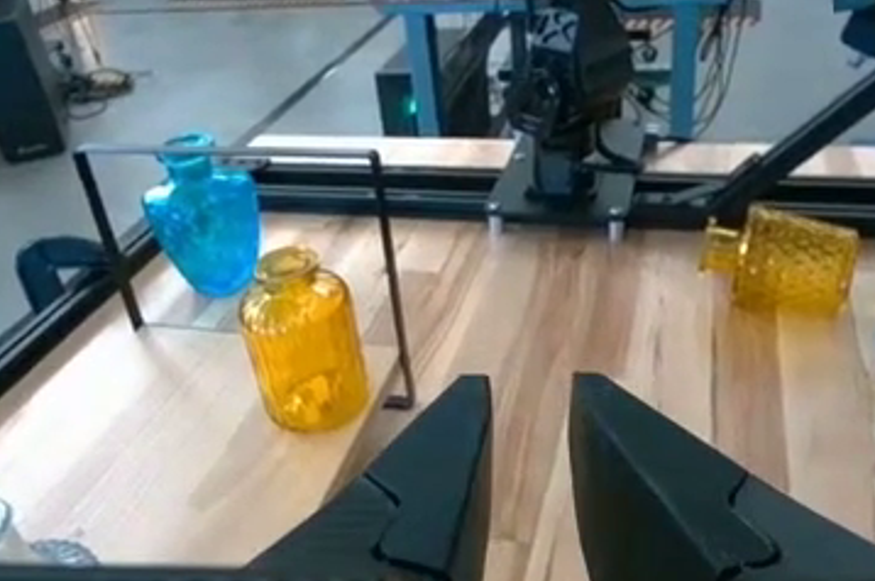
<question>Which way should the blue vase at pixel column 204, row 208 slide to get farther from the centre of the photo, left or right?</question>
<answer>Left</answer>
<question>Would a student be correct in claiming the camera is closer to the blue vase at pixel column 204, row 208 than to the yellow vase at pixel column 296, row 306?</question>
<answer>No</answer>
<question>Within the frame, could more equal-width items be lined up side by side to the left of the yellow vase at pixel column 296, row 306 than to its right?</question>
<answer>No</answer>
<question>In a camera frame with z pointing forward, is the z-offset from the yellow vase at pixel column 296, row 306 to the blue vase at pixel column 204, row 208 negative or positive?</question>
<answer>Positive</answer>
